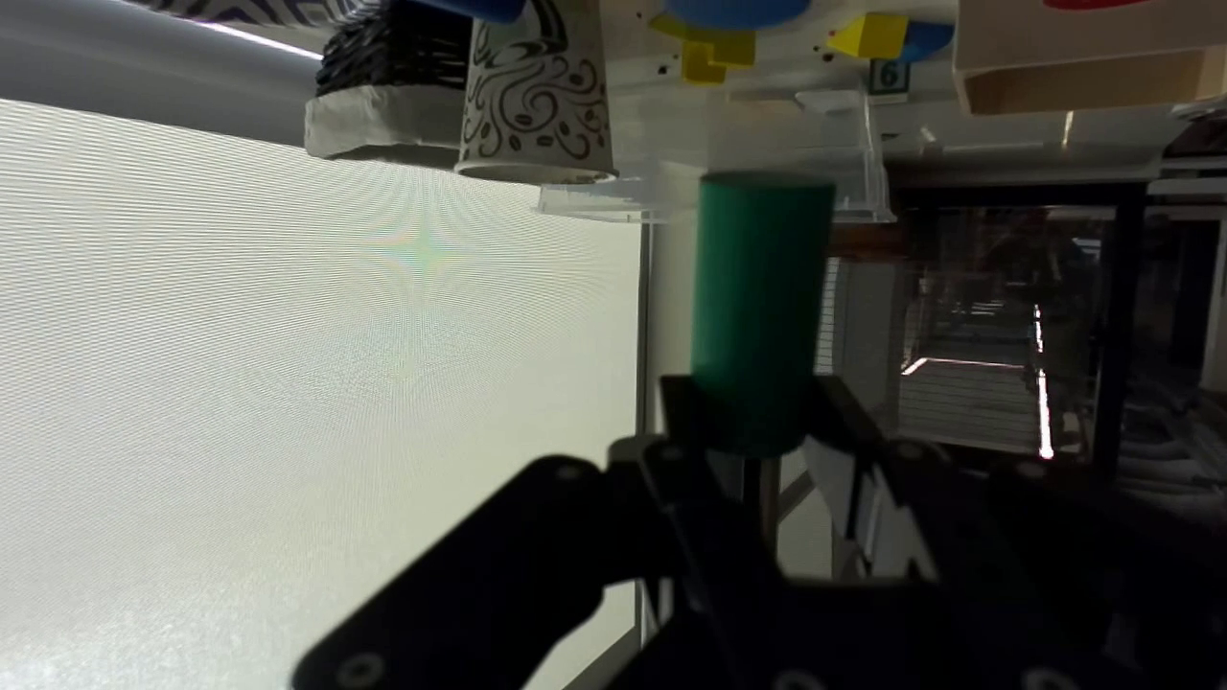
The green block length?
2 in.
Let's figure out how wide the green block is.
1 in.
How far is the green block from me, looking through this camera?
6 in.
